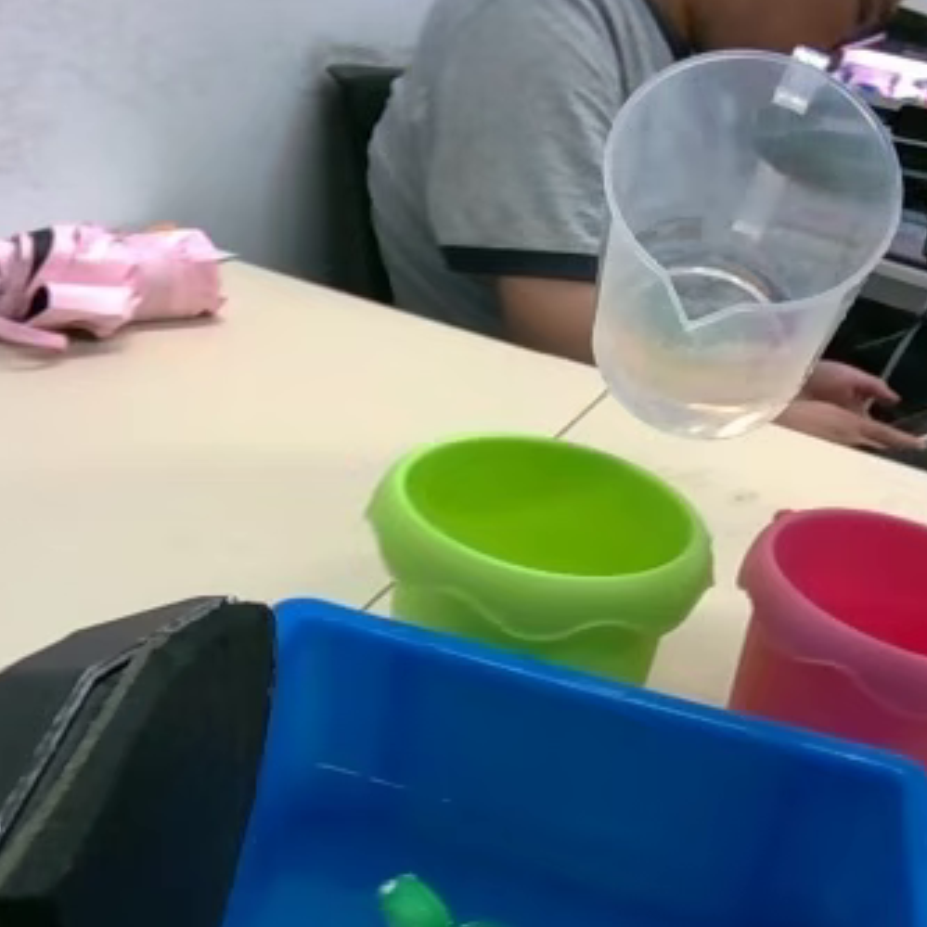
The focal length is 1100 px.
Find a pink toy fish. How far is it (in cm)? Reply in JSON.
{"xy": [34, 285], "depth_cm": 61.6}
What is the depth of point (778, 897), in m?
0.314
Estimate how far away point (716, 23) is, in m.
0.935
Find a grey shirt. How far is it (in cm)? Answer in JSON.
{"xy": [541, 34], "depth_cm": 83.0}
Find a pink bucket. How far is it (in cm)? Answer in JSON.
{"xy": [869, 647], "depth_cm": 33.3}
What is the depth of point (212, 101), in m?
0.836
